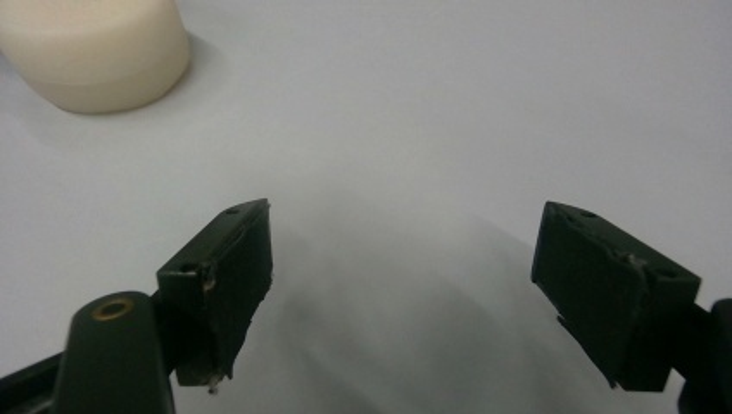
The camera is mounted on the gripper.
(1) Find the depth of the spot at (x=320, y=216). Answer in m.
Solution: I'd estimate 0.141 meters.
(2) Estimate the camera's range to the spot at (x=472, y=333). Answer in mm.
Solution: It's 120 millimeters away.
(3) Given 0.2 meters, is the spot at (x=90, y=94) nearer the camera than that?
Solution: Yes.
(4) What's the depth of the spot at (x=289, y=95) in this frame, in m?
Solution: About 0.178 meters from the camera.
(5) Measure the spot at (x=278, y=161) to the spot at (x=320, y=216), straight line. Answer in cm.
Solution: approx 3.2 centimeters
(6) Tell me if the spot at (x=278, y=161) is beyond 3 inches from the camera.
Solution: Yes.
